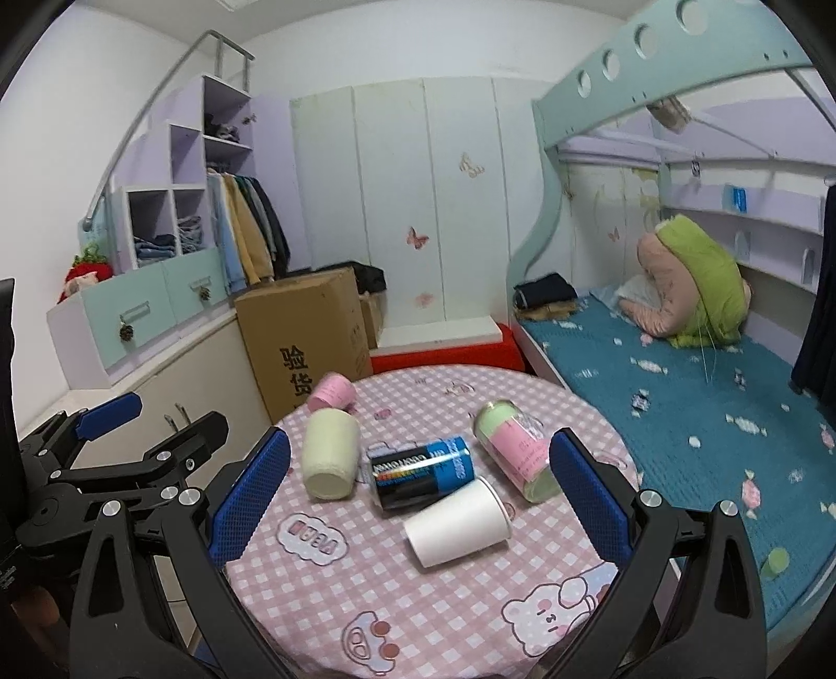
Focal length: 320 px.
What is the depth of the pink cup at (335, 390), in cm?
55.8
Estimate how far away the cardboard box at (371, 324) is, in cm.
163.4
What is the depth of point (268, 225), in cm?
145.9
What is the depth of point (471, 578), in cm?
24.1
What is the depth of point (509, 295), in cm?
180.6
